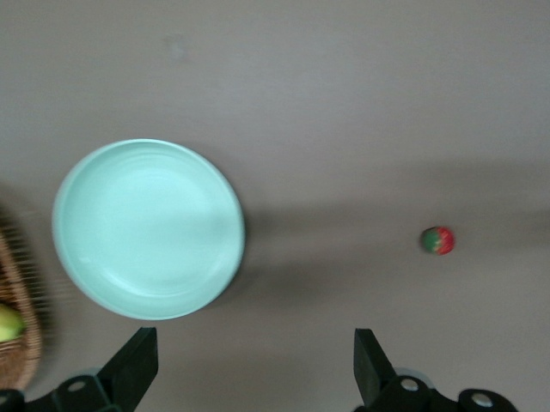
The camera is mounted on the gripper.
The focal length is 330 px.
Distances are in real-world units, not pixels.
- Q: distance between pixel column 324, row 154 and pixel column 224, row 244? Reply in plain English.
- About 148 millimeters apart.
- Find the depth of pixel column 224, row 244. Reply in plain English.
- Approximately 370 millimeters.
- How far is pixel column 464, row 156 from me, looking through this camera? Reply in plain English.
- It's 365 millimeters away.
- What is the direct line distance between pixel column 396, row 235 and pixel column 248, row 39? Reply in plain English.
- Roughly 268 millimeters in a straight line.
